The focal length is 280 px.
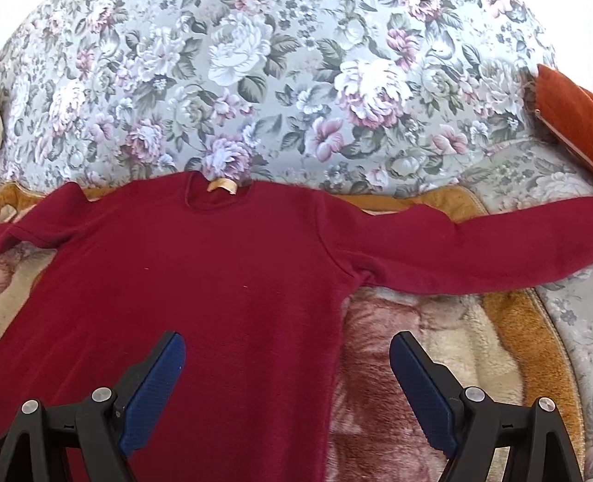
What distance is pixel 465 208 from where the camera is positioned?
33.7 centimetres

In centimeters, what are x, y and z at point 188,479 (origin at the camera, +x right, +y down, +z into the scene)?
(-6.7, 14.9, 12.2)

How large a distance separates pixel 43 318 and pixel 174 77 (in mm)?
407

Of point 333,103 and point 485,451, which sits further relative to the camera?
point 333,103

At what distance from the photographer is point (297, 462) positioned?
13.7 cm

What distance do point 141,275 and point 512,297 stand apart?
38.2cm

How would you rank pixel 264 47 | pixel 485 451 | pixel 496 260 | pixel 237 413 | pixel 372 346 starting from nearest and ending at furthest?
pixel 485 451 < pixel 237 413 < pixel 372 346 < pixel 496 260 < pixel 264 47

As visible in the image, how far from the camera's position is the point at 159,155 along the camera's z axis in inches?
16.61

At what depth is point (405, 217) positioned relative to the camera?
31.5 cm

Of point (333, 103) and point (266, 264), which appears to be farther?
point (333, 103)

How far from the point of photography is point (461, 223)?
12.80 inches

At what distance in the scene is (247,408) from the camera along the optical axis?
0.166m

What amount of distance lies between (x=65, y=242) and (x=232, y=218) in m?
0.242

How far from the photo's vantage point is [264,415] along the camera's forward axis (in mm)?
162

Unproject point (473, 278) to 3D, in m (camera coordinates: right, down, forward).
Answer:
(0.179, 0.035, 0.246)

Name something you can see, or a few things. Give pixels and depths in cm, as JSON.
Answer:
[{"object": "floral bedspread", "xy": [281, 69], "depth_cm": 38.6}]

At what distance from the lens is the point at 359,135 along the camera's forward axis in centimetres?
39.8

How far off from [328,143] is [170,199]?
0.808ft
